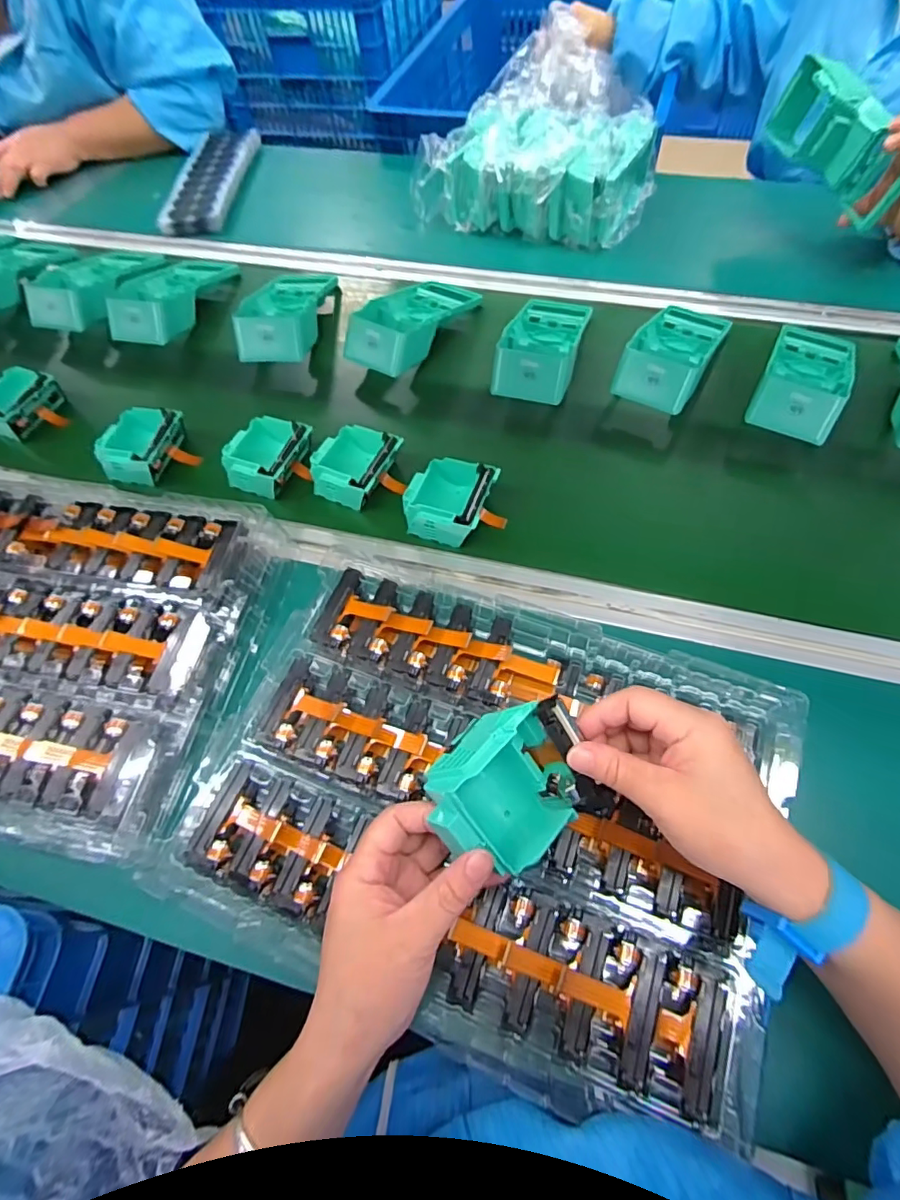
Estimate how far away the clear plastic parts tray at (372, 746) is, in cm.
36.5
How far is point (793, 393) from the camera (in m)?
0.535
